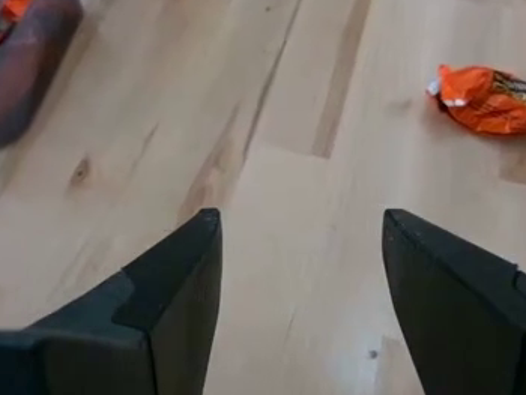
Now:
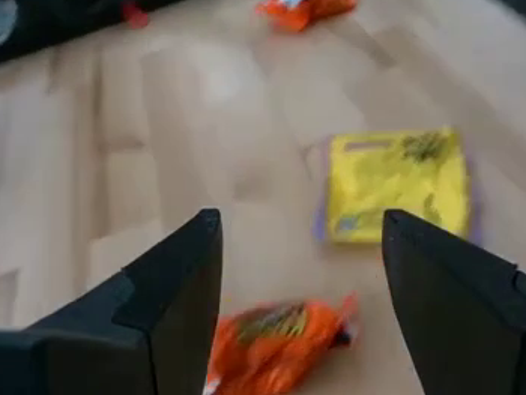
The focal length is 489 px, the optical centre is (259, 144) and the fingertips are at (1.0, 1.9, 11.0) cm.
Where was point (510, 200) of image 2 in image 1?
out of view
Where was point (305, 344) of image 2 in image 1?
out of view
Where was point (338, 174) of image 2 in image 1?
out of view
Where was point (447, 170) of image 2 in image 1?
out of view
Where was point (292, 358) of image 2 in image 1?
[519, 118]
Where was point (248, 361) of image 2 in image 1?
[488, 102]
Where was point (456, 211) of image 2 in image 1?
out of view
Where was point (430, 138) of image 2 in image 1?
out of view
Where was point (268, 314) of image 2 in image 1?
[516, 82]
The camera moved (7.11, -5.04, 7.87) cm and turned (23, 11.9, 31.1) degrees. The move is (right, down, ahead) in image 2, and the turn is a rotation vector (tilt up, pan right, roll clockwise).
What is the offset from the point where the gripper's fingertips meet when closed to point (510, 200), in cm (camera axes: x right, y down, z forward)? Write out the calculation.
Match in image 1: out of view, so can't triangulate
Estimated depth ~ 23.4 cm
Right of the camera = (x - centre x) * depth / focal length = (510 - 259) * 23.4 / 489 = 12.0 cm
Down from the camera = (y - centre y) * depth / focal length = (200 - 144) * 23.4 / 489 = 2.7 cm
From the fingertips = (right, down, depth) - fingertips = (12.0, 2.7, 23.4) - (1.0, 1.9, 11.0) = (11.0, 0.8, 12.4) cm
Between the fingers? no
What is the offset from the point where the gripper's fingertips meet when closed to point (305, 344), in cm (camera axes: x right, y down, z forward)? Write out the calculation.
Match in image 1: out of view, so can't triangulate
Estimated depth ~ 19.2 cm
Right of the camera = (x - centre x) * depth / focal length = (305 - 259) * 19.2 / 489 = 1.8 cm
Down from the camera = (y - centre y) * depth / focal length = (344 - 144) * 19.2 / 489 = 7.9 cm
From the fingertips = (right, down, depth) - fingertips = (1.8, 7.9, 19.2) - (1.0, 1.9, 11.0) = (0.8, 6.0, 8.2) cm
Between the fingers? no
